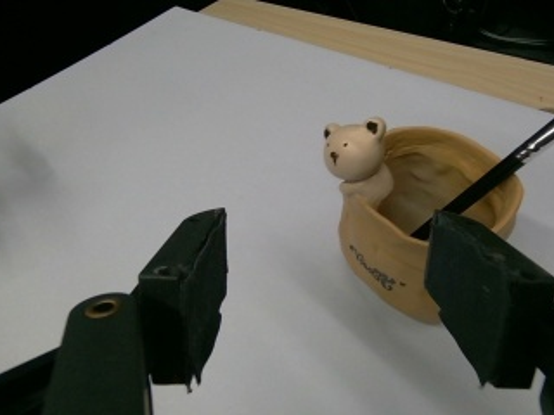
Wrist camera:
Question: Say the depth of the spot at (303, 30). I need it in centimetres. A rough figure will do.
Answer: Estimated at 51 cm.

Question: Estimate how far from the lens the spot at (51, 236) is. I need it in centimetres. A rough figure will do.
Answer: Approximately 32 cm.

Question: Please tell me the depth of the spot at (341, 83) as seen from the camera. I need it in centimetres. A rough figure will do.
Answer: Close to 37 cm.

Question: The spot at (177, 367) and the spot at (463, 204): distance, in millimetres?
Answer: Looks like 152 mm.

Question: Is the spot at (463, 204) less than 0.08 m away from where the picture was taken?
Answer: no

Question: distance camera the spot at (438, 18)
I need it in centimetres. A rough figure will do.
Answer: About 138 cm.

